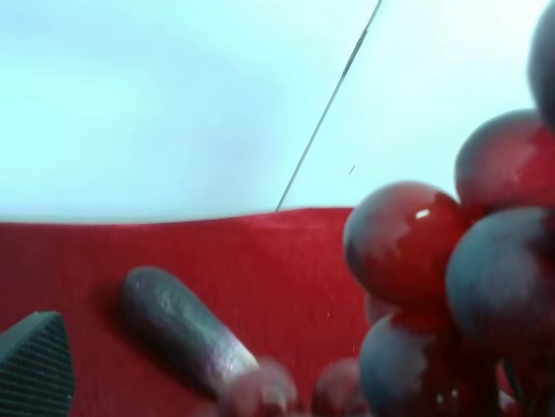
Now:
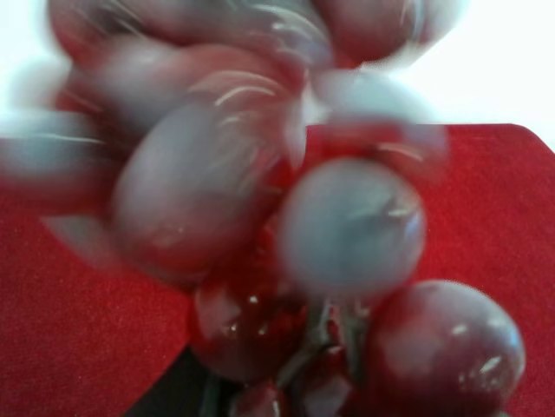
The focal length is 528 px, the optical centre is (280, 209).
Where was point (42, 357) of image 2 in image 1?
out of view
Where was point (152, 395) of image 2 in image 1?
on the gripper
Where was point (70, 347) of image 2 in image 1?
out of view
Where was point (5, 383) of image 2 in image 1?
out of view
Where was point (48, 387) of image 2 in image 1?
out of view
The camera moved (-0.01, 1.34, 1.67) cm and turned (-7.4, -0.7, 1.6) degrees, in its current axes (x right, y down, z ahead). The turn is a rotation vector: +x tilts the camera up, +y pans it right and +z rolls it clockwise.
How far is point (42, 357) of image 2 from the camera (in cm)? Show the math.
Same point in image 1: out of view, so can't triangulate
Estimated depth: about 30.9 cm
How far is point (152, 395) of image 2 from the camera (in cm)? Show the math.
Same point in image 1: it moves with the camera, so can't triangulate
Estimated depth: about 8.1 cm
